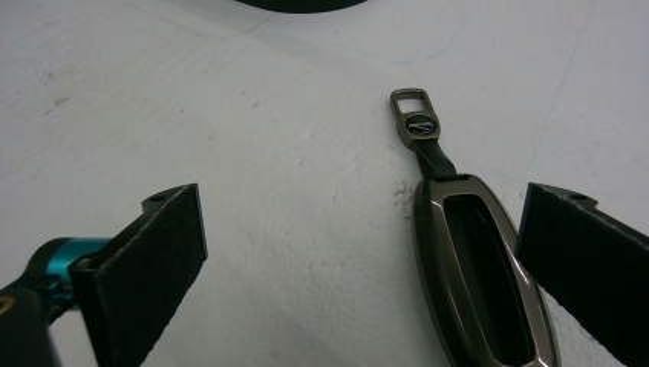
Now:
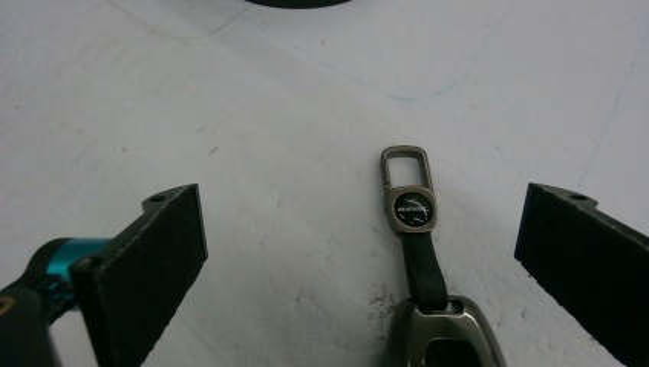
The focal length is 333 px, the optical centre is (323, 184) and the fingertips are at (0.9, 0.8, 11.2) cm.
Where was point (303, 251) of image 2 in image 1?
[335, 164]
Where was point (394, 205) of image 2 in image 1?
[405, 123]
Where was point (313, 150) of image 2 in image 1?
[335, 99]
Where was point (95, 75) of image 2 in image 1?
[156, 65]
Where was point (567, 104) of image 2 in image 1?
[533, 58]
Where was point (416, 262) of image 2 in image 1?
[428, 154]
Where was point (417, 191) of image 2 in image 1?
[422, 114]
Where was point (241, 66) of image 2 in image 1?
[271, 51]
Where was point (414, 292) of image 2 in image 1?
[428, 176]
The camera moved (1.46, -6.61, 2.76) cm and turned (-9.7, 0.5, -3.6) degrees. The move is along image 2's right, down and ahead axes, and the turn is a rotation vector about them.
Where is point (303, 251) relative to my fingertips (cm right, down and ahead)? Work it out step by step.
In image 1: (335, 164)
Lens distortion: small
Corrected for the turn = (335, 164) rotated by (9.7, -0.5, 3.6) degrees = (335, 107)
Disparity in y = 107 - 251 = -144 px
Pixels from centre = 107 - 184 = -77 px
Depth = (focal length * move down - pixels from centre * move ahead) / disparity = (333 * (-6.61) - (-77) * 2.76) / (-144) = (-2201.13 - (-212.52)) / (-144) = -1988.61 / (-144) = 13.8 cm
Right of the camera = (x - centre x) * depth / focal length = (303 - 323) * 13.8 / 333 = -0.8 cm
Down from the camera = (y - centre y) * depth / focal length = (251 - 184) * 13.8 / 333 = 2.8 cm
Offset = (right, down, depth) - fingertips = (-0.8, 2.8, 13.8) - (0.9, 0.8, 11.2) = (-1.7, 2.0, 2.6) cm
Is that point where the fingertips would close? no
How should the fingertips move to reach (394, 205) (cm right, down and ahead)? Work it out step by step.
In image 1: (405, 123)
Lens distortion: small
Corrected for the turn = (405, 123) rotated by (9.7, -0.5, 3.6) degrees = (411, 68)
Disparity in y = 68 - 205 = -137 px
Pixels from centre = 68 - 184 = -116 px
Depth = (focal length * move down - pixels from centre * move ahead) / disparity = (333 * (-6.61) - (-116) * 2.76) / (-137) = (-2201.13 - (-320.16)) / (-137) = -1880.97 / (-137) = 13.7 cm
Right of the camera = (x - centre x) * depth / focal length = (394 - 323) * 13.7 / 333 = 2.9 cm
Down from the camera = (y - centre y) * depth / focal length = (205 - 184) * 13.7 / 333 = 0.9 cm
Offset = (right, down, depth) - fingertips = (2.9, 0.9, 13.7) - (0.9, 0.8, 11.2) = (2.0, 0.1, 2.5) cm
Is that point where the fingertips would close? no
